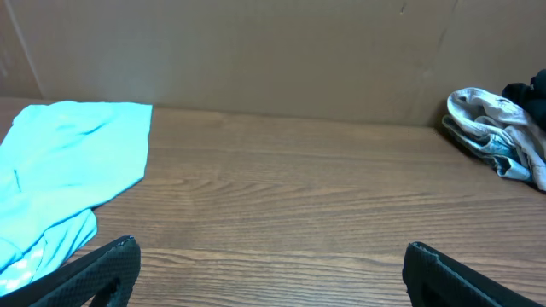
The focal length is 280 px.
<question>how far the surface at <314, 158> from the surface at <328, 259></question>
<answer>Looks like 213 millimeters.</answer>
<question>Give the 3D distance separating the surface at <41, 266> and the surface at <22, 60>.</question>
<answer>Roughly 514 millimeters.</answer>
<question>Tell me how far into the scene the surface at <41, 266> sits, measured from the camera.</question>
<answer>Maybe 247 millimeters.</answer>
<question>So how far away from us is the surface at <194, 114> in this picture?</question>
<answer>Maybe 589 millimeters.</answer>
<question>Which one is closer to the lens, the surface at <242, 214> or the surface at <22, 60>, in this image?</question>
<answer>Going with the surface at <242, 214>.</answer>
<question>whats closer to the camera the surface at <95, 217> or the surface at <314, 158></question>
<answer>The surface at <95, 217>.</answer>
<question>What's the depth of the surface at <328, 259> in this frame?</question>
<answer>301 millimeters, roughly.</answer>
